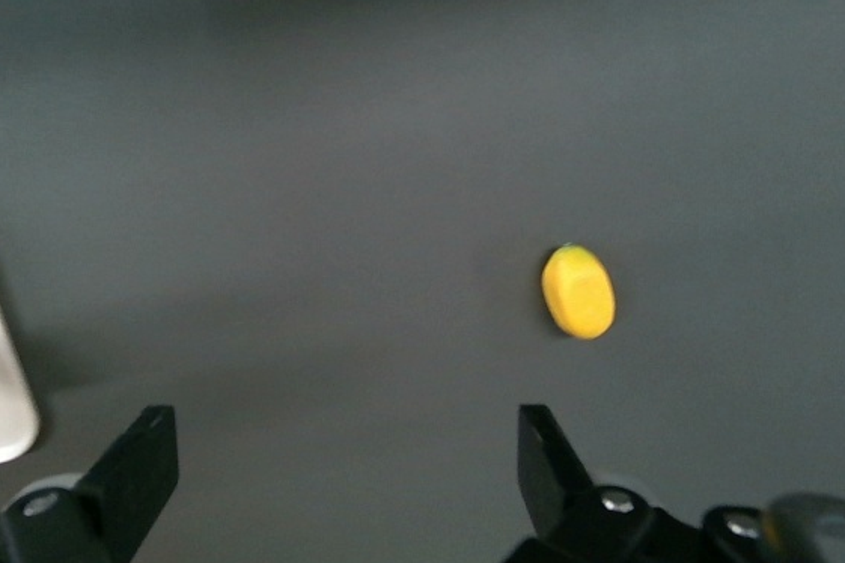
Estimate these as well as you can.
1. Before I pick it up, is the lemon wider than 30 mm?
Yes.
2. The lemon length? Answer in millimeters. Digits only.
83
